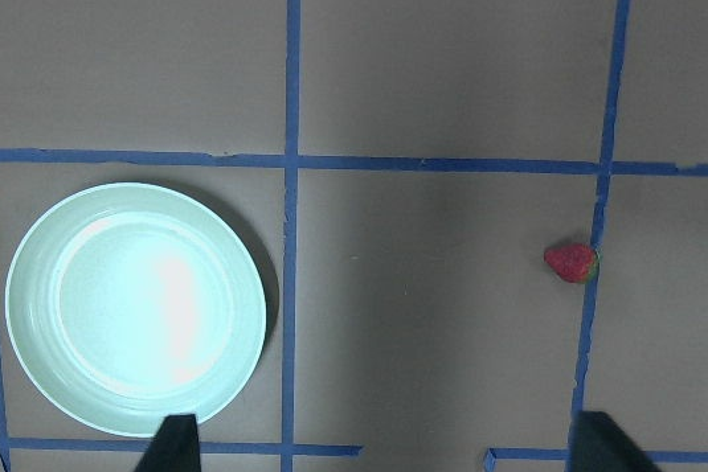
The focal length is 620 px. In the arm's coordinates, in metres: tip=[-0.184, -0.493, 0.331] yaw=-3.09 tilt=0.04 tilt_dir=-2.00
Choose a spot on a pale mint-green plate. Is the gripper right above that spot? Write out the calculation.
Pale mint-green plate: pixel (135, 304)
Where the gripper would land: (355, 260)
Gap right in the image ≈ -0.174 m
Gap up in the image ≈ -0.032 m
Image right, in the arm's axes = (cos(yaw), sin(yaw)) = (cos(-3.09), sin(-3.09)) = (-0.999, -0.052)
Image up, in the arm's axes = (-sin(yaw), cos(yaw)) = (0.052, -0.999)
Move = gap right × image right + gap up × image up = -0.174 × (-0.999, -0.052) + (-0.032) × (0.052, -0.999) = (0.172, 0.041) m
Target = tip + move = (-0.184, -0.493) + (0.172, 0.041) = (-0.012, -0.452) m
Distance to move = √(0.172² + 0.041²) = 0.177 m
Lined up (within 0.02 m)? 0.177 ≥ 0.02, so no
